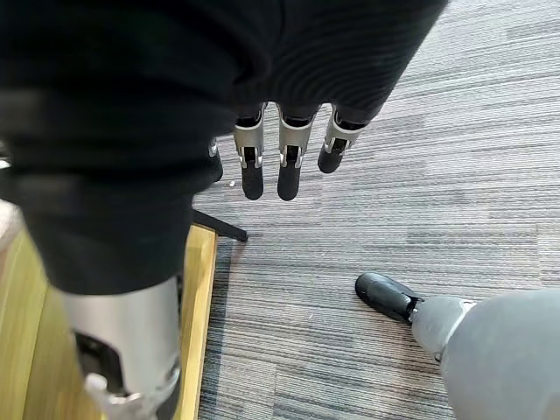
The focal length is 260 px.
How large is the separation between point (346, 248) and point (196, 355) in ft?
1.229

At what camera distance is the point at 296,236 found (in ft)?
1.984

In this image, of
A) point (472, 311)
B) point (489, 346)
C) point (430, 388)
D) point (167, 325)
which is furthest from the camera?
point (430, 388)

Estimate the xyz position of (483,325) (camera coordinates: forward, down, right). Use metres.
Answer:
(0.201, 0.081, 0.160)

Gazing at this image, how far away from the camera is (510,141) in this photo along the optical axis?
1.604 ft

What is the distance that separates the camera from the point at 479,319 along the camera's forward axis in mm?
211

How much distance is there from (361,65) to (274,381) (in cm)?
62.2

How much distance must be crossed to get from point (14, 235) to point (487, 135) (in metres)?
0.712

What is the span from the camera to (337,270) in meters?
0.555

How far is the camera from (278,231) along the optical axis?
0.624 m

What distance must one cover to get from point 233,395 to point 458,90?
80.3 centimetres

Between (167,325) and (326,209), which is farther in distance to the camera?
(326,209)

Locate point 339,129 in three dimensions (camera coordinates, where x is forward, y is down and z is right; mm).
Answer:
(118, -40, 29)

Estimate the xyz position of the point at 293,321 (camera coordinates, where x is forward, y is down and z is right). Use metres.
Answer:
(0.568, 0.219, 0.043)

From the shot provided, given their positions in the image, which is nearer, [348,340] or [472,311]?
[472,311]

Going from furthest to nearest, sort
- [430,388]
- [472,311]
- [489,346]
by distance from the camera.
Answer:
1. [430,388]
2. [472,311]
3. [489,346]

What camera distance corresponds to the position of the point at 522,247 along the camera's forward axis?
1.482 ft

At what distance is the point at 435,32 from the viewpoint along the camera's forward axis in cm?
58.7

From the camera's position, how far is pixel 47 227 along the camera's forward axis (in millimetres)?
45

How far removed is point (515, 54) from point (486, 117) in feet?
0.484

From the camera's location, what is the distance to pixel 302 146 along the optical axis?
0.448 feet

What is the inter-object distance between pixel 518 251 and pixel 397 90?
1.299 ft
